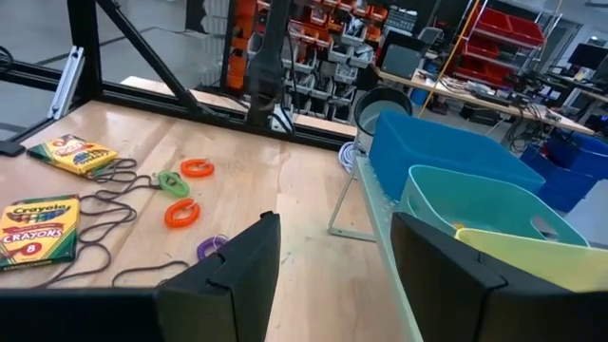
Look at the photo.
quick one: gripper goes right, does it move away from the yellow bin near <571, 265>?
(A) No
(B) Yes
A
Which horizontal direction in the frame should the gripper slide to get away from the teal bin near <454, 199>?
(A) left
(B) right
A
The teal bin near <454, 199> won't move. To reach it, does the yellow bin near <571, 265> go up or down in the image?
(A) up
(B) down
A
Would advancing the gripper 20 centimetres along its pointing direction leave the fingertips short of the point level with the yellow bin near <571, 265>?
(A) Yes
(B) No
B
